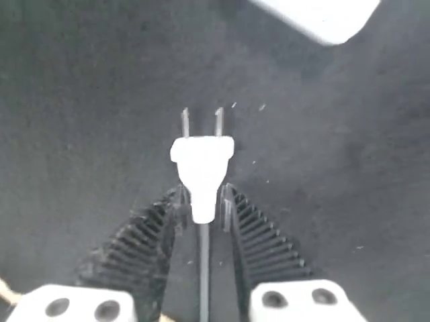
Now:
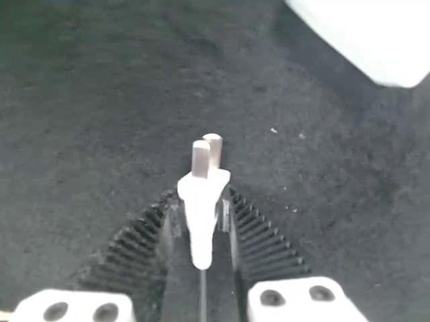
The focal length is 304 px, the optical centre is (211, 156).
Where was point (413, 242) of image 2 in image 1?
[393, 198]
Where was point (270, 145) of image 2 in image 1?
[232, 120]
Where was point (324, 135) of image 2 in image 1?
[282, 104]
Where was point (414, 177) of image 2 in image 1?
[382, 133]
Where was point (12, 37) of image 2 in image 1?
out of view
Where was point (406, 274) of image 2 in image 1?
[392, 230]
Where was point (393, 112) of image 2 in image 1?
[349, 71]
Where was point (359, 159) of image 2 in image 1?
[322, 122]
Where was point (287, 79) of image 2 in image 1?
[236, 54]
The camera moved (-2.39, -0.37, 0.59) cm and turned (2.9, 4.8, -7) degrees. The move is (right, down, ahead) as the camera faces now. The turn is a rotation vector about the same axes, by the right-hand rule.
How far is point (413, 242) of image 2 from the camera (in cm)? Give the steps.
Same point in image 1: (393, 198)
Lens distortion: small
With the camera's turn undone = (393, 198) rotated by (-2.9, -4.8, 7) degrees = (355, 231)
Shift in x = 355 - 413 = -58 px
Pixels from centre = 355 - 211 = 144 px
Depth = (focal length * move right - pixels from centre * move ahead) / shift = (304 * (-2.39) - 144 * 0.59) / (-58) = (-726.56 - 84.96) / (-58) = -811.52 / (-58) = 14.0 cm
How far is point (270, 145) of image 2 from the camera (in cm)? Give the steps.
Same point in image 1: (232, 120)
Lens distortion: small
With the camera's turn undone = (232, 120) rotated by (-2.9, -4.8, 7) degrees = (210, 137)
Shift in x = 210 - 270 = -60 px
Pixels from centre = 210 - 211 = -1 px
Depth = (focal length * move right - pixels from centre * move ahead) / shift = (304 * (-2.39) - (-1) * 0.59) / (-60) = (-726.56 - (-0.59)) / (-60) = -725.97 / (-60) = 12.1 cm
